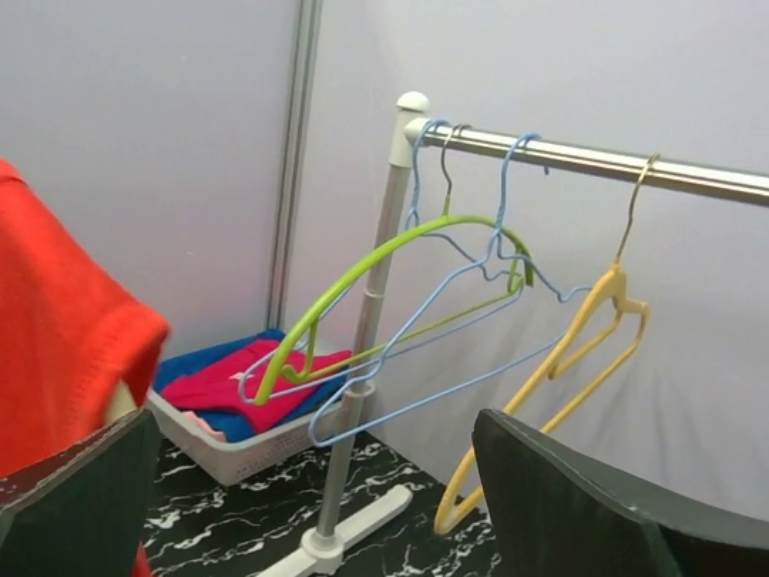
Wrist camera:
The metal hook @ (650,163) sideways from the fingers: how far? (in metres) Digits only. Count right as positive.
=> 0.232
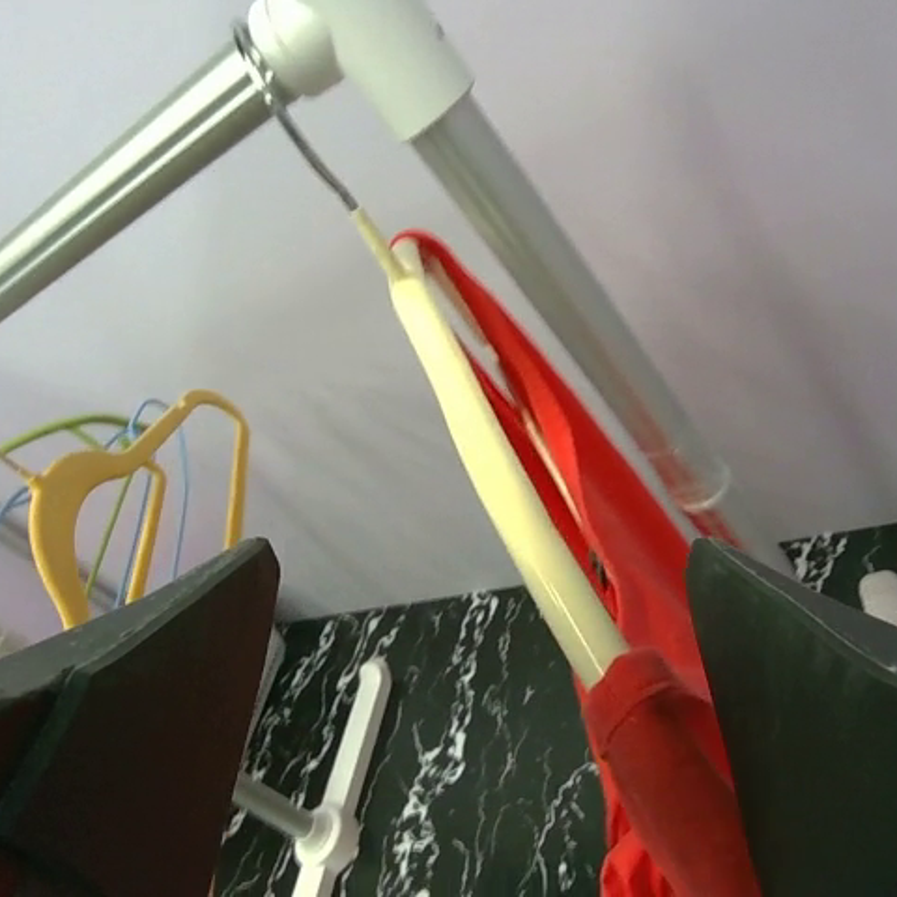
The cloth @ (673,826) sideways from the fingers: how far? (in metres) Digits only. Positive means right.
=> 0.033
